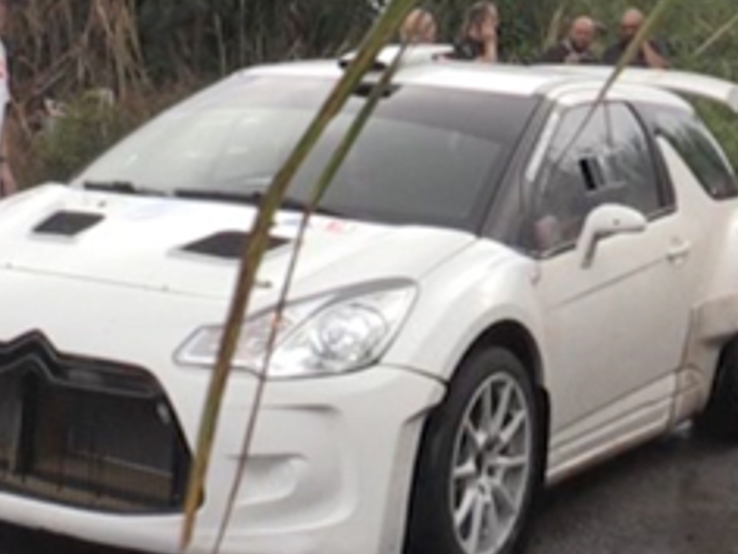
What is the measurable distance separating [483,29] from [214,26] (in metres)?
3.96

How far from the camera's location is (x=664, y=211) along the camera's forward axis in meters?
6.70

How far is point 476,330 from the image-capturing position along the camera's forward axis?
519 cm

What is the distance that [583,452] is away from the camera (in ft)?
19.9

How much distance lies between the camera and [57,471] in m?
5.01

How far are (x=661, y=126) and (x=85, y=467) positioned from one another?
3059mm

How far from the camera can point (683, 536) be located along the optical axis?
603 cm

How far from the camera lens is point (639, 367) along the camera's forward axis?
21.0ft

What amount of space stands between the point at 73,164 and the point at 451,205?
274 inches

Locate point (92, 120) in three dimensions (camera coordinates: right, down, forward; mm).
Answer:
(-1986, -1126, 12581)

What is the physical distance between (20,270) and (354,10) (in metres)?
10.4

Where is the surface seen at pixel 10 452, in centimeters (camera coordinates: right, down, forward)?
(-104, 51, 507)

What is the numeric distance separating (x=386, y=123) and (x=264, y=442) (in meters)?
1.63

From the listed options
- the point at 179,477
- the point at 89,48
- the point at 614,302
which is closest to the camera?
the point at 179,477

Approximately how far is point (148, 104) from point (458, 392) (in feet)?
27.6

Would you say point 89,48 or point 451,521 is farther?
point 89,48

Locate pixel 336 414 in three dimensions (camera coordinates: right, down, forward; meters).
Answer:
(-0.09, 0.37, 4.83)

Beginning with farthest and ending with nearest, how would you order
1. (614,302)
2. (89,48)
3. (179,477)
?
(89,48), (614,302), (179,477)

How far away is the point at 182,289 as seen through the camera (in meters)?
5.00

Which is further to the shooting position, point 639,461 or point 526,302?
point 639,461

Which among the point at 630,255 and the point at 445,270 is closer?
the point at 445,270

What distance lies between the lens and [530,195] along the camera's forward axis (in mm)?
5816

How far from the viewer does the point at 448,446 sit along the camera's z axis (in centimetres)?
506
